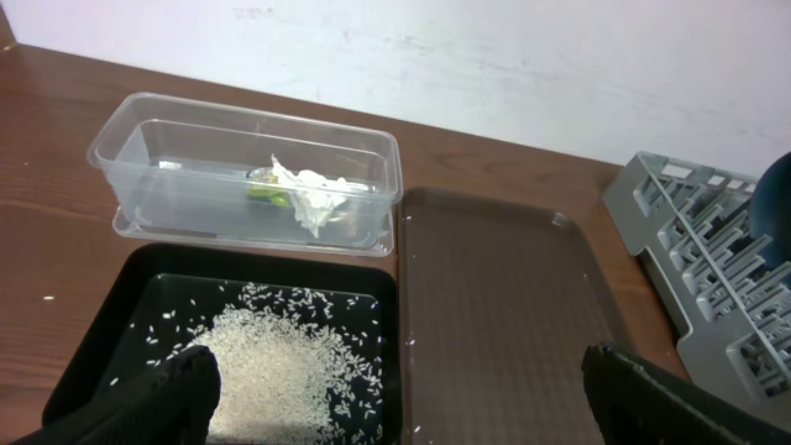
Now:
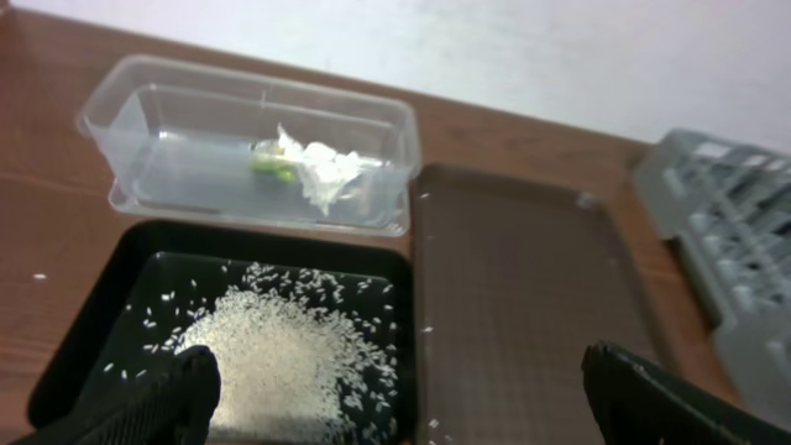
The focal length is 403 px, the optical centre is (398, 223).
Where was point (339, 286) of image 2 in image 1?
[328, 303]
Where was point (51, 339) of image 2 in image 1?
[59, 356]
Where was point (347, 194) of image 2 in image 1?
[336, 217]
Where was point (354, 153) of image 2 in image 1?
[342, 180]
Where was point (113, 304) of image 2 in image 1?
[118, 323]
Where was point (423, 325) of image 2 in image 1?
[407, 338]
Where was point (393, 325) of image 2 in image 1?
[379, 339]
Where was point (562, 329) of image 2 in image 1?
[538, 340]
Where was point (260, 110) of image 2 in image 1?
[254, 140]
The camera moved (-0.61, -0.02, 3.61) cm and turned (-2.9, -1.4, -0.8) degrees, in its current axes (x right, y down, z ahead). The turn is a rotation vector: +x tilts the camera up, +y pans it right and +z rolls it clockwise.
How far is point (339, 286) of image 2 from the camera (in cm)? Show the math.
Same point in image 1: (328, 303)
Lens distortion: small
Corrected for the turn = (328, 303) rotated by (2.9, 1.4, 0.8) degrees = (338, 281)
Disparity in y = 281 − 286 = -5 px, too small to triangulate
Depth by eye ≈ 42.2 cm
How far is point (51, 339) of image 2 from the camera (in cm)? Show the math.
Same point in image 1: (59, 356)
Lens distortion: small
Corrected for the turn = (59, 356) rotated by (2.9, 1.4, 0.8) degrees = (79, 327)
Disparity in x = 79 − 51 = 28 px
Pixels from centre = 79 − 398 = -319 px
Depth = (focal length × move right − pixels from centre × move ahead) ÷ disparity = (403 × (-0.61) − (-319) × 3.61) ÷ 28 = (-245.83 − (-1151.59)) ÷ 28 = 905.76 ÷ 28 = 32.3 cm
